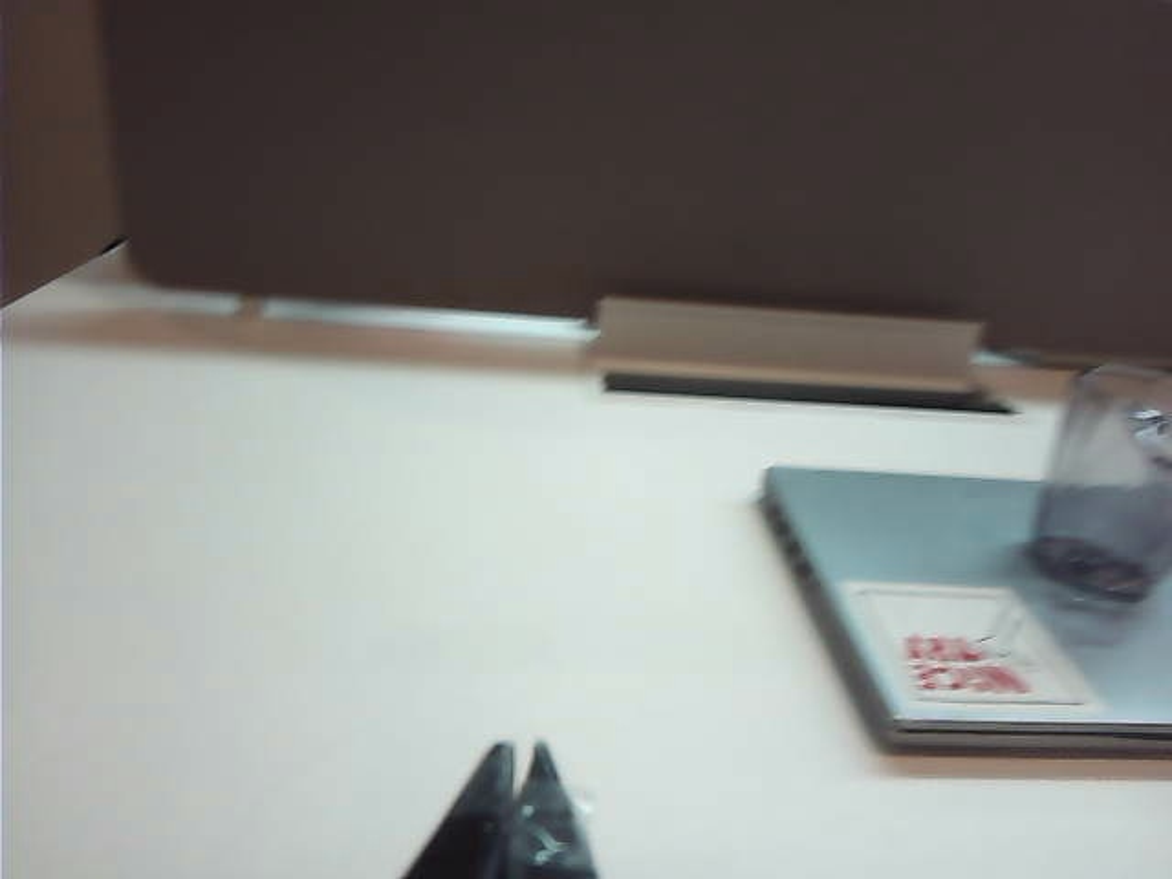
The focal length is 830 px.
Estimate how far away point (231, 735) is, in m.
0.325
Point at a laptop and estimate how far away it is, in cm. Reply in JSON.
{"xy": [916, 531], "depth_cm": 48.1}
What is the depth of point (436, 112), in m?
0.690
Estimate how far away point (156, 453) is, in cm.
52.2
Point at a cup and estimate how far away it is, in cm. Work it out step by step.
Location: (1103, 484)
Edges: (1099, 367), (1099, 594)
Size in pixels = 594 - 367 = 227 px
Actual size: about 12.2 cm
Distance from the camera = focal length * actual size / size in pixels = 830 * 12.2 / 227 = 44.6 cm
